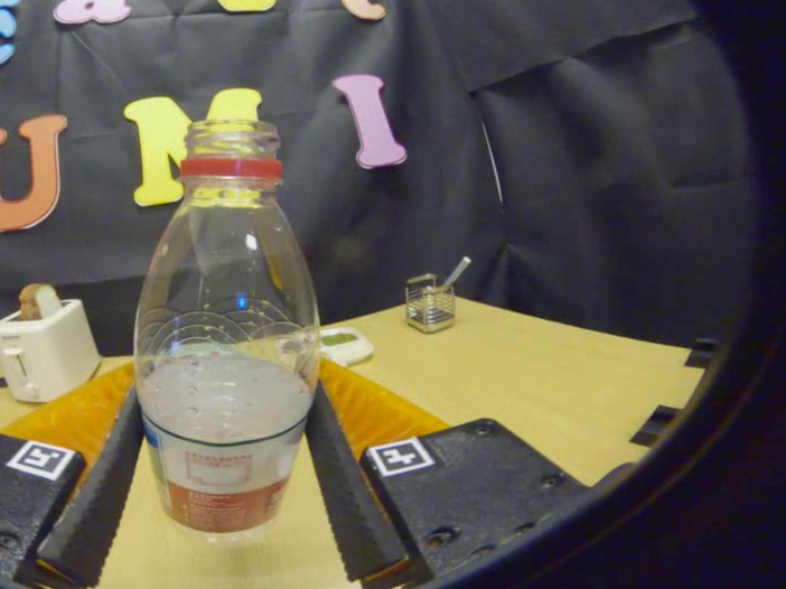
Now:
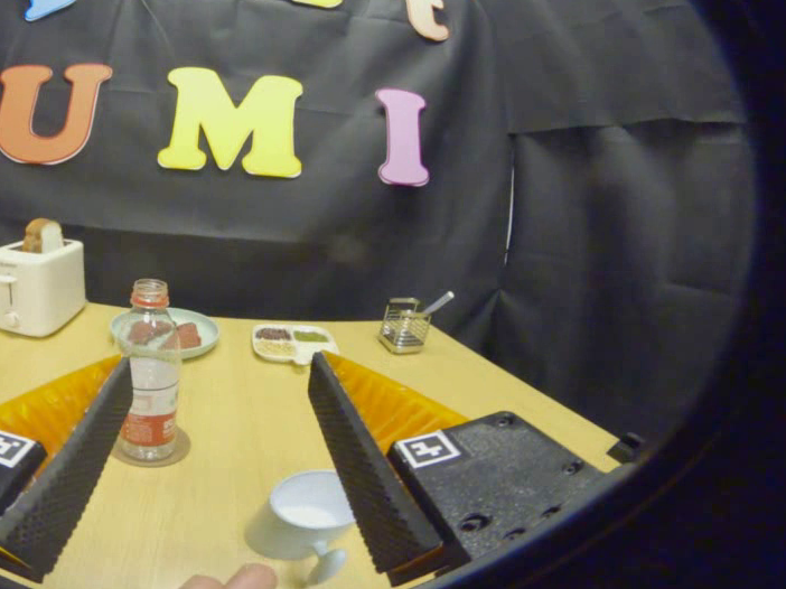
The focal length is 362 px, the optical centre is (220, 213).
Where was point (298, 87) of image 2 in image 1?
[256, 96]
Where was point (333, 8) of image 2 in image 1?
[268, 10]
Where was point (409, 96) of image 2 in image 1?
[365, 79]
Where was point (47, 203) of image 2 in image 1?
[34, 267]
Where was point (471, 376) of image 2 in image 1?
[510, 335]
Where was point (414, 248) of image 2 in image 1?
[414, 227]
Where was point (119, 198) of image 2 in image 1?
[106, 245]
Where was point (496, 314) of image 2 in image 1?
[512, 267]
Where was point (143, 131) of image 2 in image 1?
[113, 174]
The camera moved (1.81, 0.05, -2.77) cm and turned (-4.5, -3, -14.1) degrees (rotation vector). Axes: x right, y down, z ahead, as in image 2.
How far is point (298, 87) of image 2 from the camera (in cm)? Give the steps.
Match in image 1: (256, 96)
Lens distortion: too large to triangulate
Estimated depth ≈ 85.4 cm
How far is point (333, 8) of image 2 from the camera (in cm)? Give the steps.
Match in image 1: (268, 10)
Lens distortion: too large to triangulate
Estimated depth ≈ 85.1 cm
